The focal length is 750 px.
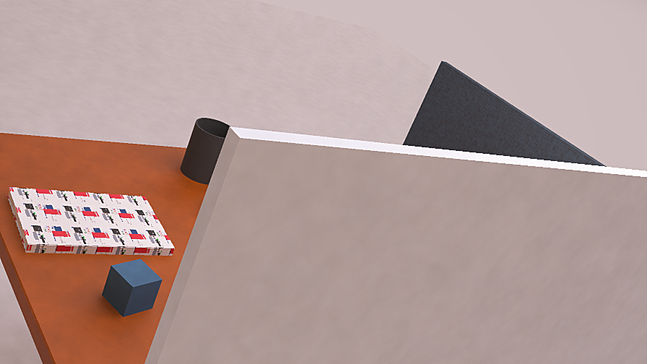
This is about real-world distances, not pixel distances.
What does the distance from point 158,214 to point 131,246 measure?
0.538ft

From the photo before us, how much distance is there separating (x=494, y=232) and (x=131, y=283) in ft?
1.71

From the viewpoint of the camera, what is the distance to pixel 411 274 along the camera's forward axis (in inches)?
35.02

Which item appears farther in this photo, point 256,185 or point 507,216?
point 507,216

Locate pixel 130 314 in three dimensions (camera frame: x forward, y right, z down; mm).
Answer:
(1109, -286, 196)

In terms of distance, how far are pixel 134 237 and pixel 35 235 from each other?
0.16 metres

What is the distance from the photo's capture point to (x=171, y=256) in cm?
128.8

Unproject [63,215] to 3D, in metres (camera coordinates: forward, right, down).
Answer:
(1.245, -0.432, 0.056)

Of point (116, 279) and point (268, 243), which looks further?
point (116, 279)

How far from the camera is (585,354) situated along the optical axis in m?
1.33

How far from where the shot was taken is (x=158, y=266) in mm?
1248

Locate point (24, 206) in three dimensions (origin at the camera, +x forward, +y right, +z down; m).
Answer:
(1.225, -0.488, 0.041)

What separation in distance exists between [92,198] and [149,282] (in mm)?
292

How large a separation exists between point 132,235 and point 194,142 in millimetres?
334

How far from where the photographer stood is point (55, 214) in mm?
1239

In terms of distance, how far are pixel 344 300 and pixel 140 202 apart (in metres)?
0.65

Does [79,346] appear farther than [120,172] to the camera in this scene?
No

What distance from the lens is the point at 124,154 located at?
1.56 m

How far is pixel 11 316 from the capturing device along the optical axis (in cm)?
197.5

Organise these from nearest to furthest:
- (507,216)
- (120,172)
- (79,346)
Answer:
(507,216), (79,346), (120,172)

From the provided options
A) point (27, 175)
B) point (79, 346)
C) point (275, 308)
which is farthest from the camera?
point (27, 175)

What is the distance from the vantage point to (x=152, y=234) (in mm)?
1297

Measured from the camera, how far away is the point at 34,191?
1.28 metres
